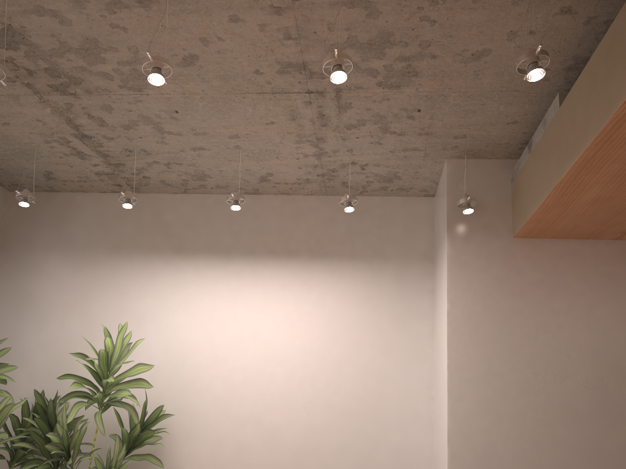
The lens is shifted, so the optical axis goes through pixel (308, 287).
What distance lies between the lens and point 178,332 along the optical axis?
463 centimetres

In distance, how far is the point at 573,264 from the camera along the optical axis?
3.72 m

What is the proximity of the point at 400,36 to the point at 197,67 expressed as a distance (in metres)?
1.15

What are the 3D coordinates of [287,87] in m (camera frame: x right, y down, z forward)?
(-0.13, -1.19, 3.23)

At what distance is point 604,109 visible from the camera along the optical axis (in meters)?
2.34

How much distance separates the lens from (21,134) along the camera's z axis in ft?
13.1

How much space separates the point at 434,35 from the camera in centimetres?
272

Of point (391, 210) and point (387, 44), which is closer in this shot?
point (387, 44)

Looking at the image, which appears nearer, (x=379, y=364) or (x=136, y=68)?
(x=136, y=68)

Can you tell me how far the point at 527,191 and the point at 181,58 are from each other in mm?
2271

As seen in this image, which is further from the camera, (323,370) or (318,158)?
(323,370)

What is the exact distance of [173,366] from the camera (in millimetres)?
4561

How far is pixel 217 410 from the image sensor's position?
4435mm

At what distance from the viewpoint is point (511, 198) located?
12.7 feet

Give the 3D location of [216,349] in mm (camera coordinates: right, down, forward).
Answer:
(-786, 526, 4559)

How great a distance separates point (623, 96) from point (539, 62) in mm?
358

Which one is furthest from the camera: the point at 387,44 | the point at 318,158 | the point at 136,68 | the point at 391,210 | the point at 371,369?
the point at 391,210

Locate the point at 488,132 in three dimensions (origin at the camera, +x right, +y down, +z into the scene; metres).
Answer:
(1.19, -1.03, 3.59)

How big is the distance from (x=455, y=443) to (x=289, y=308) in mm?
1752

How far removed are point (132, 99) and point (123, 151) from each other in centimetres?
79

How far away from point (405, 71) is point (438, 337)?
1990 millimetres

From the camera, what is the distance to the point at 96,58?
3066 millimetres

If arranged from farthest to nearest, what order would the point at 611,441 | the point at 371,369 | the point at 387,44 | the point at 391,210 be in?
the point at 391,210 → the point at 371,369 → the point at 611,441 → the point at 387,44
